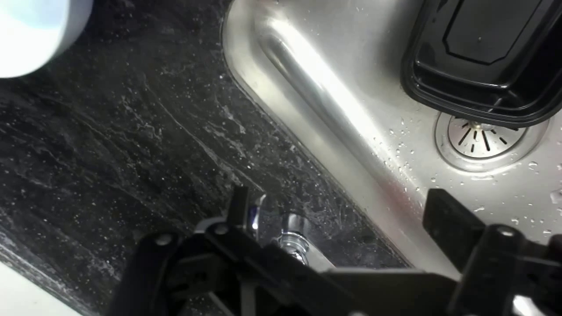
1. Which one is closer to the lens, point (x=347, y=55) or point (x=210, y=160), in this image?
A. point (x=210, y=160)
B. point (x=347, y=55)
A. point (x=210, y=160)
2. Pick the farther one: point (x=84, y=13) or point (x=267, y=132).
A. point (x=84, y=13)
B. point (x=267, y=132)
B. point (x=267, y=132)
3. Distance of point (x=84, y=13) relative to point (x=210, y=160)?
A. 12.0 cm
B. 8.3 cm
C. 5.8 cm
A. 12.0 cm
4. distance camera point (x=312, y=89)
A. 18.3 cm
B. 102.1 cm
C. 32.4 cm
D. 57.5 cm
C. 32.4 cm
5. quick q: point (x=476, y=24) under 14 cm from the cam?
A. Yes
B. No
B. No
